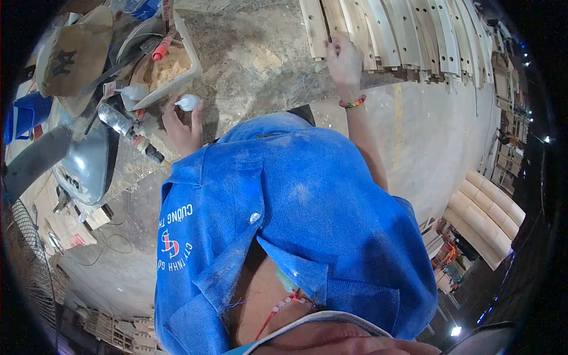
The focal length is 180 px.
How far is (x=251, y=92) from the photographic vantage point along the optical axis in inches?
13.77

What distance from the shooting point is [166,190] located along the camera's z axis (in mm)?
190

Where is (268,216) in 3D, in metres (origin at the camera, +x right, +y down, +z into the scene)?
(-0.009, 0.030, 0.157)

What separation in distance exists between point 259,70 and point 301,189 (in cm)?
30.3

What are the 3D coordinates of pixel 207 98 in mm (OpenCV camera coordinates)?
(-153, -178, 337)

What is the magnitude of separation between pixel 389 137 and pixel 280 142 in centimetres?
181.4

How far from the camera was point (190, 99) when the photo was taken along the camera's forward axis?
0.280 m

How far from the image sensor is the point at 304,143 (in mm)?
178

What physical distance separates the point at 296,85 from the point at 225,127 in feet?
0.603

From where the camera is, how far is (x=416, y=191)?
200.8 centimetres

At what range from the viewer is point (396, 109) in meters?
1.413

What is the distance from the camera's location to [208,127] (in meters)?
0.363

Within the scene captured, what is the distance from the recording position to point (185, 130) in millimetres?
308

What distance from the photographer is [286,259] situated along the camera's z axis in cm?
12.9

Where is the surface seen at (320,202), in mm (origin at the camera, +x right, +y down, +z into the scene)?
(36, 18, 156)

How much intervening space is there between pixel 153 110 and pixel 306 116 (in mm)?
409

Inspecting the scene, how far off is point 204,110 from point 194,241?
0.981ft
